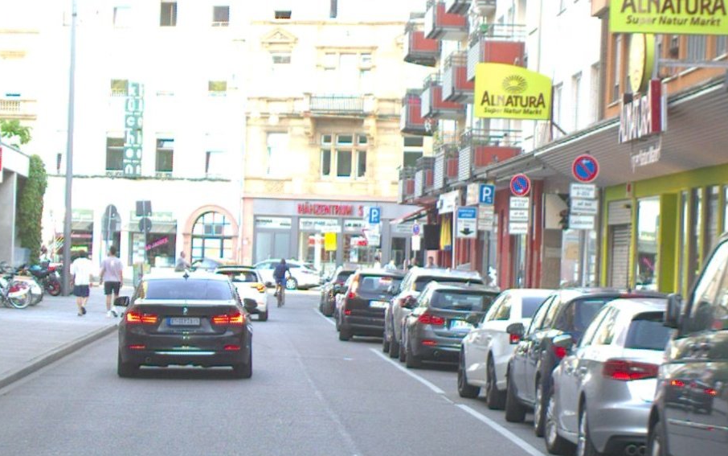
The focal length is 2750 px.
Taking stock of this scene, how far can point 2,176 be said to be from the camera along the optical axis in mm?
77368

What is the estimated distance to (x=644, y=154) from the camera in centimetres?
4897

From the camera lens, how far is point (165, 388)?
33.0 meters

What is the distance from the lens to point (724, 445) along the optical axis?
15.6 m

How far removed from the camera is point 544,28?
77.9 m

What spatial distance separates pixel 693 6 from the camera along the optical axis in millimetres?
35460

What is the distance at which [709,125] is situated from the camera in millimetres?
40436
